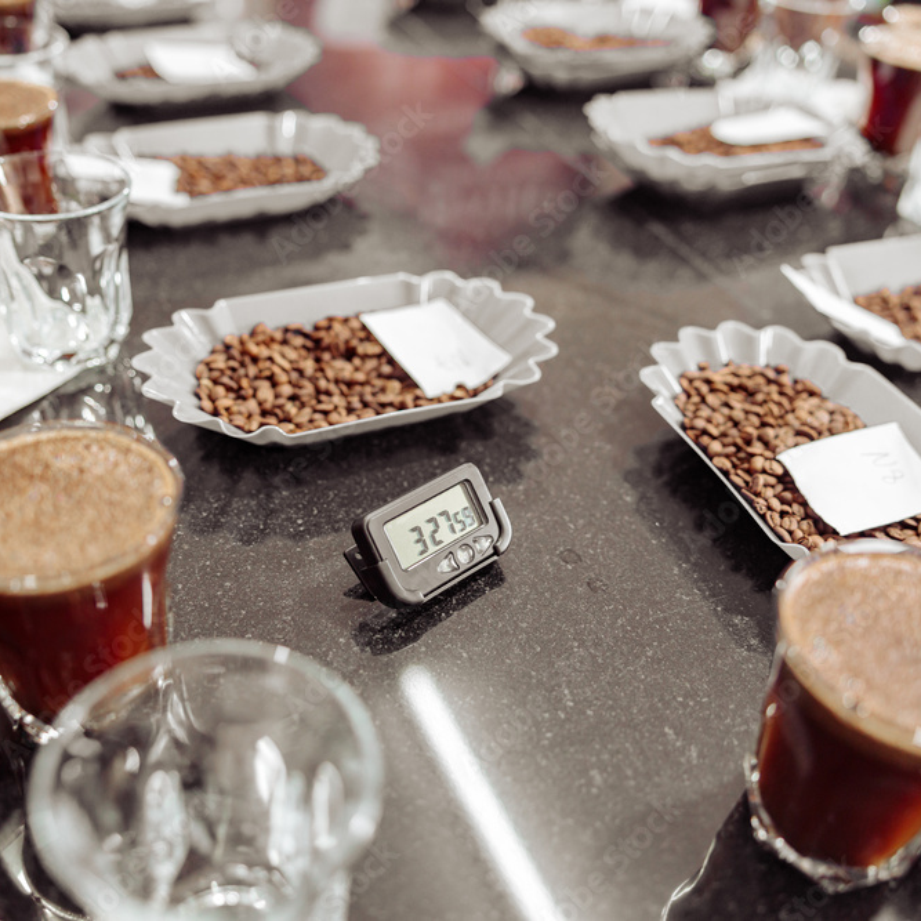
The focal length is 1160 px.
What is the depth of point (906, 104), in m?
0.792
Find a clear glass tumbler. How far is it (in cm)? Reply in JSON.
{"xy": [57, 250], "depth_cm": 53.4}
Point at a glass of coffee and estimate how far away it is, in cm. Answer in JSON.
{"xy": [891, 707], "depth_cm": 34.8}
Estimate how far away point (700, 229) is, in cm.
73.8
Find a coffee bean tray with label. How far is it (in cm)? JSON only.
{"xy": [323, 359], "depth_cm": 55.2}
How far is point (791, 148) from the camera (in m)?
0.769
